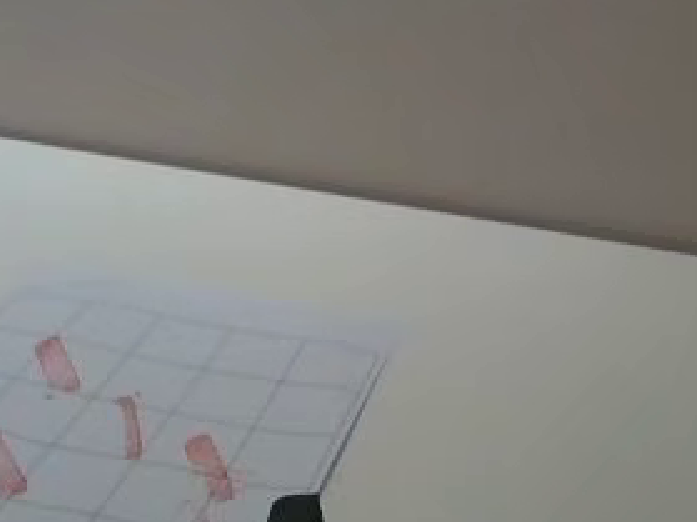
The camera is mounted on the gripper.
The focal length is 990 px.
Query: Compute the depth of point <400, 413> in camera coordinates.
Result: about 17.5 inches
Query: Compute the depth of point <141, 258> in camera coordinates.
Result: about 21.5 inches
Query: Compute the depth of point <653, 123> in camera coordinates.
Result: about 19.6 inches
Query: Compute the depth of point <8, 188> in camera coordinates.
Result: about 23.9 inches
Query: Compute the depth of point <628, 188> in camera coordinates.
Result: about 20.6 inches
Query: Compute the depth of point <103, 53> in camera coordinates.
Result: about 23.9 inches
